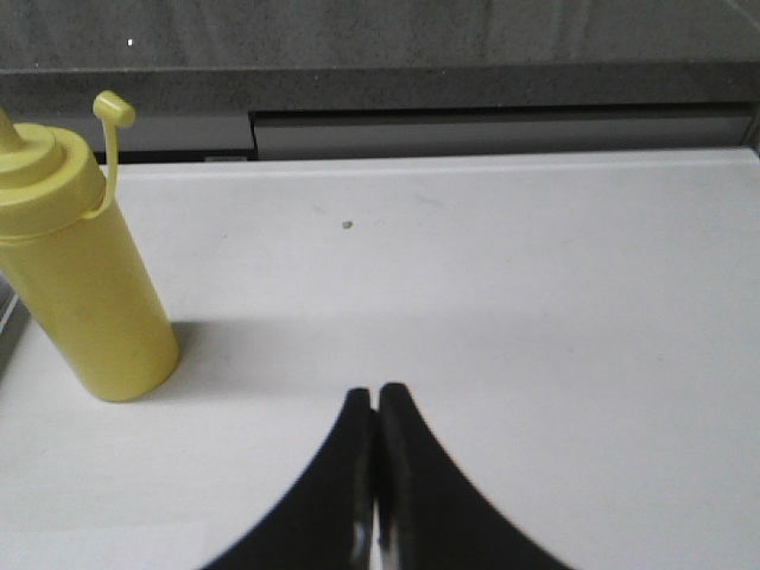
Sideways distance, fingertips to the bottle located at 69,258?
Should be 14.8 cm left.
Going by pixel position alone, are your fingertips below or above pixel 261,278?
In the shot, the fingertips are below pixel 261,278.
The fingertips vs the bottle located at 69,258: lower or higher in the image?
The fingertips are lower in the image.
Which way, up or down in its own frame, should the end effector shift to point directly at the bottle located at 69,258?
Go down.
